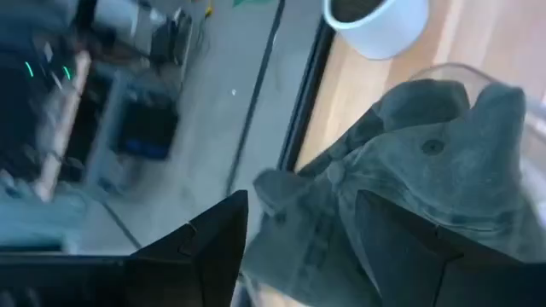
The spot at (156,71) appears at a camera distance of 3.32 meters.
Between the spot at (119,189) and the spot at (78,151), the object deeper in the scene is the spot at (119,189).
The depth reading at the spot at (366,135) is 0.20 meters.
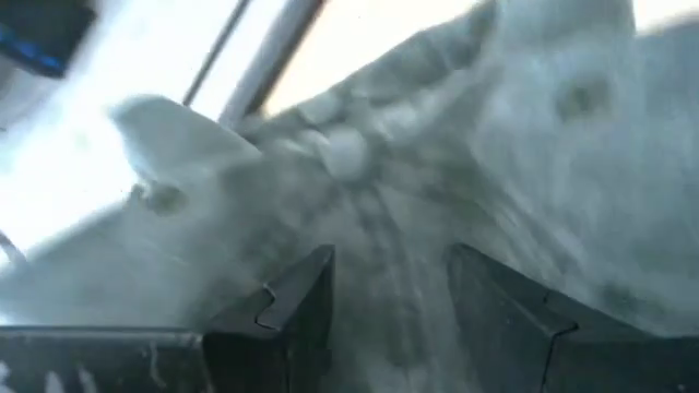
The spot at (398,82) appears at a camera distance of 0.15 meters.
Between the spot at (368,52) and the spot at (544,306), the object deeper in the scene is the spot at (368,52).
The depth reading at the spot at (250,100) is 0.28 meters.
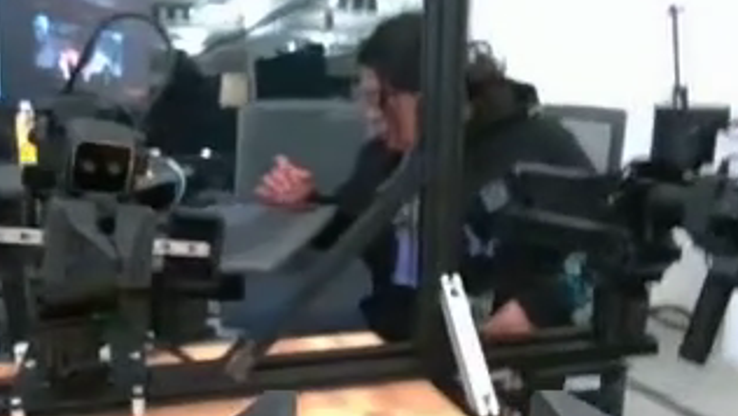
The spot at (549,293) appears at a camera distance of 1.00 meters.
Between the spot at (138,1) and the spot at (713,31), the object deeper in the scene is the spot at (713,31).
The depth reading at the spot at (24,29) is 1.18 meters.
